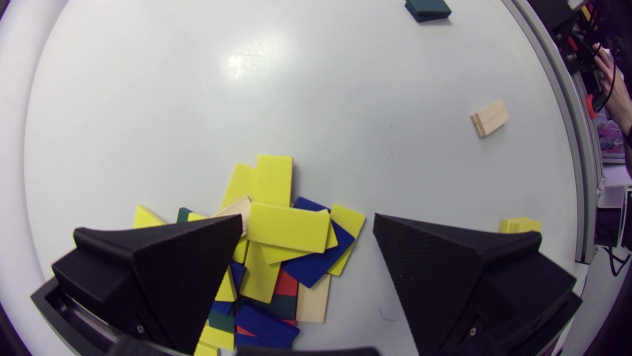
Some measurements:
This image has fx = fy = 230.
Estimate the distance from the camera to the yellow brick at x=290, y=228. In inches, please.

4.5

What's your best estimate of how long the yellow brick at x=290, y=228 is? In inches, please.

1.7

